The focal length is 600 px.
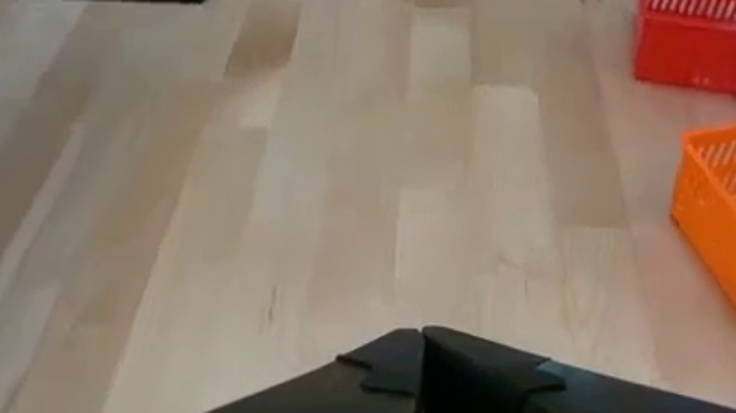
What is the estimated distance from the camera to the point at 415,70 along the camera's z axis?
18.79 inches

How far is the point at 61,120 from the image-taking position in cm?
43.9

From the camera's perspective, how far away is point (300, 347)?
317mm

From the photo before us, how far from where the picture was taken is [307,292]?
13.39 inches

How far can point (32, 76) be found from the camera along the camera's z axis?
474 millimetres

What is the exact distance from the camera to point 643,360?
1.020 feet

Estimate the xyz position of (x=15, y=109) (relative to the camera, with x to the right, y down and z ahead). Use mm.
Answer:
(-264, -72, 447)

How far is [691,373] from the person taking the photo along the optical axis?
306mm

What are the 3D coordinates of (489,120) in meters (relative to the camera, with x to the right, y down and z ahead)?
(0.087, -0.061, 0.437)

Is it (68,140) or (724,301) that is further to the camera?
(68,140)

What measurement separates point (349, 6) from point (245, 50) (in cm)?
10.7

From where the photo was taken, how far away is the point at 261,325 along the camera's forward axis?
12.82 inches

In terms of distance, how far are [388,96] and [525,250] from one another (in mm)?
167

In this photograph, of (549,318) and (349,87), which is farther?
(349,87)

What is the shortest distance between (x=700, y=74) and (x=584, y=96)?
0.083 m

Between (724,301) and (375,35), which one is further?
(375,35)

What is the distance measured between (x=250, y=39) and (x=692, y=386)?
40.7cm

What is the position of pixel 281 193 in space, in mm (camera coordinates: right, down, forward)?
(-56, -8, 390)

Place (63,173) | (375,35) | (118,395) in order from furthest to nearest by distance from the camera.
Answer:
(375,35), (63,173), (118,395)

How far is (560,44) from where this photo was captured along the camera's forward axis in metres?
0.500

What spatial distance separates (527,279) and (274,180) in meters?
0.174

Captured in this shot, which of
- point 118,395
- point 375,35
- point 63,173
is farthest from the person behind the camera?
point 375,35

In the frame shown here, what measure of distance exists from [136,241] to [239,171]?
81 mm
